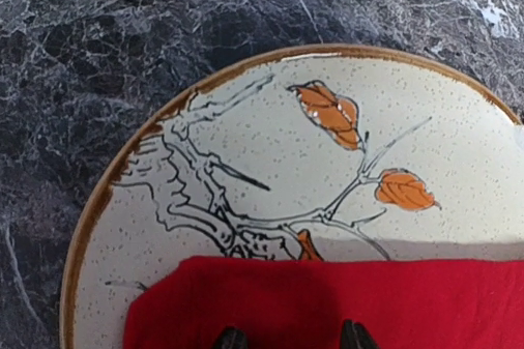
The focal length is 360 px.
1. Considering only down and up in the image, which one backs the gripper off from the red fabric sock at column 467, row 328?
up
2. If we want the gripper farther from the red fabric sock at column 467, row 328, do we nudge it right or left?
left
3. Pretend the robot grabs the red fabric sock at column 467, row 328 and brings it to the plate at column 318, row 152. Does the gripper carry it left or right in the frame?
left
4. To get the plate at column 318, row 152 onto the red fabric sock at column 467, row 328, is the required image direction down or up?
down
